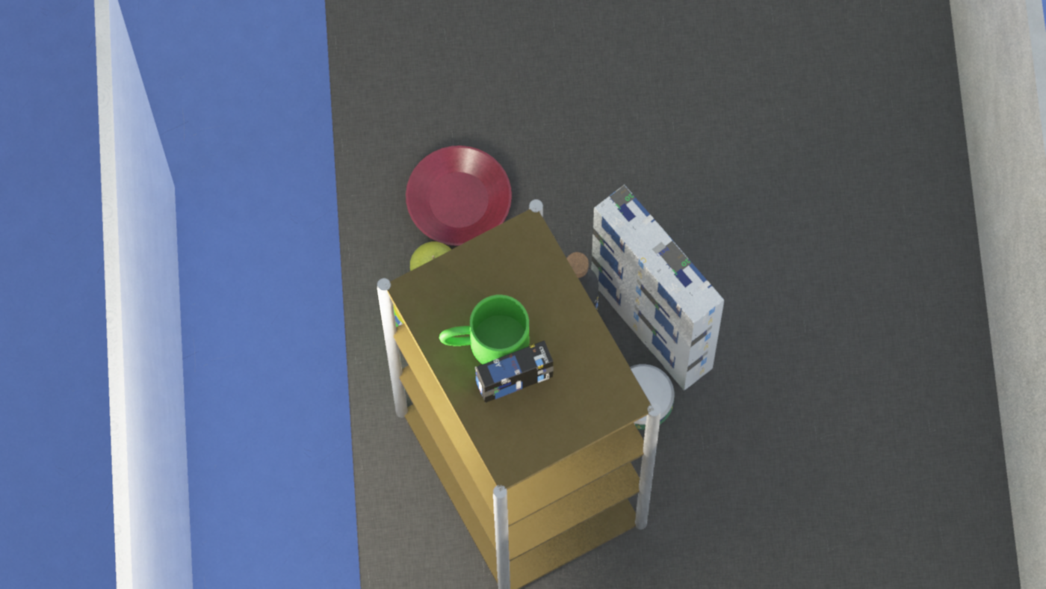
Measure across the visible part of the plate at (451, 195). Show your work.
True size: about 14.6 cm
Endpoints: (410, 217), (503, 169)
Size in the image = sqrt((503 - 410)^2 + (217 - 169)^2) = 105 px
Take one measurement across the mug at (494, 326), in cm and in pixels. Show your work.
True size: about 9.9 cm
Endpoints: (449, 344), (526, 314)
Size in the image = sqrt((526 - 449)^2 + (344 - 314)^2) = 83 px
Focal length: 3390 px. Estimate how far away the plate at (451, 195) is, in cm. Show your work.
Depth = focal length * true size / size in the image = 3390 * 14.6 / 105 = 471.4 cm
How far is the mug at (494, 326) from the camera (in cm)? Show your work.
Depth = focal length * true size / size in the image = 3390 * 9.9 / 83 = 404.3 cm
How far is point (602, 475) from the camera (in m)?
4.220
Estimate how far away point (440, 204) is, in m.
4.728
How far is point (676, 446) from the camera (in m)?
4.625
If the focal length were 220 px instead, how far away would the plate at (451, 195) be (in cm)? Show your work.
Depth = focal length * true size / size in the image = 220 * 14.6 / 105 = 30.6 cm
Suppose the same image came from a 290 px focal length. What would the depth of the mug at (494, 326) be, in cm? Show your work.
Depth = focal length * true size / size in the image = 290 * 9.9 / 83 = 34.6 cm
